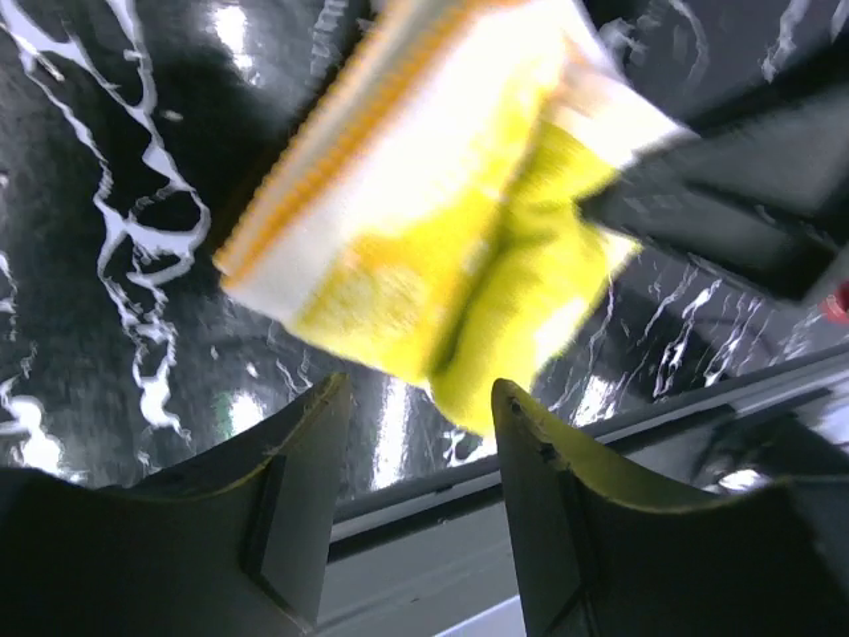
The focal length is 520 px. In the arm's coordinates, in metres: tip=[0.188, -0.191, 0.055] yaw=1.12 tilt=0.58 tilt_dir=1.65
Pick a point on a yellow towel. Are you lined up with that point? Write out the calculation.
Yellow towel: at (414, 239)
Spot straight below the gripper: (379, 342)
Error right in the picture: about 0.013 m
Error up in the picture: about 0.034 m
Picture right, in the arm's axes = (cos(yaw), sin(yaw)) = (cos(1.12), sin(1.12)) = (0.436, 0.900)
Picture up, in the arm's axes = (-sin(yaw), cos(yaw)) = (-0.900, 0.436)
Move = error right * picture right + error up * picture up = 0.013 * (0.436, 0.900) + 0.034 * (-0.900, 0.436) = (-0.025, 0.027) m
Goal = tip + move = (0.188, -0.191) + (-0.025, 0.027) = (0.163, -0.164) m
Distance to move = sqrt((-0.025)^2 + 0.027^2) = 0.037 m
Lined up (within 0.02 m)? 0.037 >= 0.02, so no
